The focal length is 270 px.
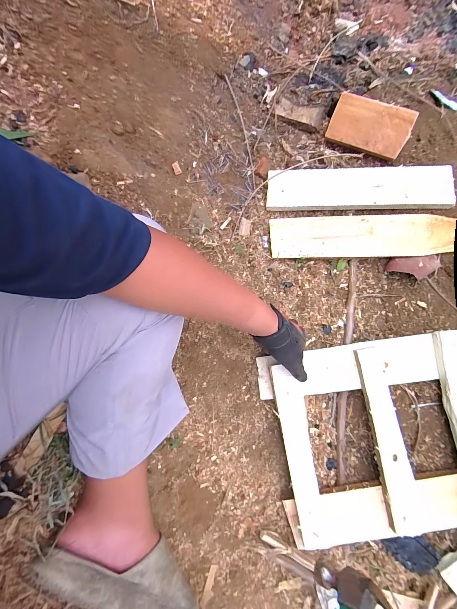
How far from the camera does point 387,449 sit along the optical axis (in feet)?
1.63

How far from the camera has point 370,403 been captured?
0.51 metres

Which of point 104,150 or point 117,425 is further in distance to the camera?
point 104,150

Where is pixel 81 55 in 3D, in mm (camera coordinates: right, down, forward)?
(-297, -502, 527)

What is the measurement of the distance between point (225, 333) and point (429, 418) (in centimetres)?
43.8

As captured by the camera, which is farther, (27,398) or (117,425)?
(117,425)

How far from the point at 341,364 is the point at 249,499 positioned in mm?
323

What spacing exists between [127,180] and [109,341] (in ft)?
1.21

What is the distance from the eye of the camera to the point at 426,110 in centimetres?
61.3

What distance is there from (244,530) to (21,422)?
0.45 meters

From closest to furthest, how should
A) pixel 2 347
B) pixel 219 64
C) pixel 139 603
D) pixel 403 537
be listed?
1. pixel 2 347
2. pixel 139 603
3. pixel 403 537
4. pixel 219 64

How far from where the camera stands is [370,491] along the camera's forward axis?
0.51 m

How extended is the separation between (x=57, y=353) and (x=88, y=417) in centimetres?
10.8

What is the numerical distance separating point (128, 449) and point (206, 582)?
0.32m

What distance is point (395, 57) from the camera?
2.204ft

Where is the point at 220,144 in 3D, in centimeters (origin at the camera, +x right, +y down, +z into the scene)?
(-1.8, -37.0, 60.7)

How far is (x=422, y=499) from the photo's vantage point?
0.51 meters

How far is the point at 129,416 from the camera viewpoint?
0.38 m

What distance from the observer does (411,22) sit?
0.70 m

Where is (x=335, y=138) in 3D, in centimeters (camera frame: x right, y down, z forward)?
(24.7, -38.4, 60.9)

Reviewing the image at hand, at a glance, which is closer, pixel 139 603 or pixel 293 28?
pixel 139 603

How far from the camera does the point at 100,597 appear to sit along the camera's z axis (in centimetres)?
34.9

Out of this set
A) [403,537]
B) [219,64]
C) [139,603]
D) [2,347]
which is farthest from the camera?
[219,64]
